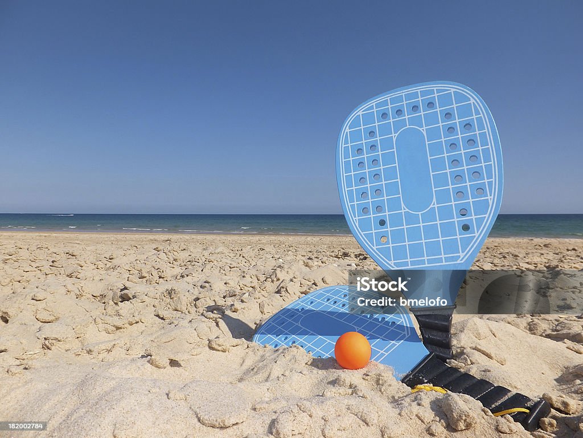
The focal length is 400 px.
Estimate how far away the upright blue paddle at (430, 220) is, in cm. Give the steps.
Edges: (440, 81), (440, 358)
Actual size ≈ 35.9 cm
Apparent size = 358 - 81 = 277 px
Distance from the camera = focal length · actual size / apparent size = 400 · 35.9 / 277 = 51.8 cm
